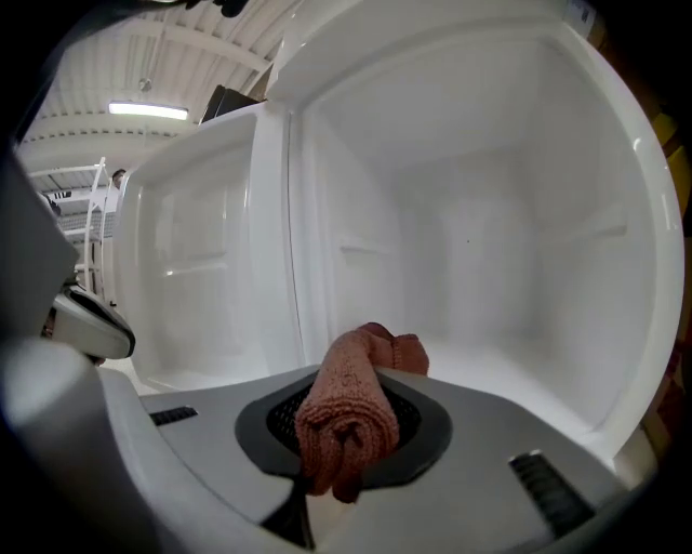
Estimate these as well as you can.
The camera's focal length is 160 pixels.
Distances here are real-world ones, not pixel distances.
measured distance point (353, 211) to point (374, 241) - 1.9 inches
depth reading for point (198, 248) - 6.1 inches
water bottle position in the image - no water bottle visible
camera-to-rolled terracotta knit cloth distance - 1.9 inches
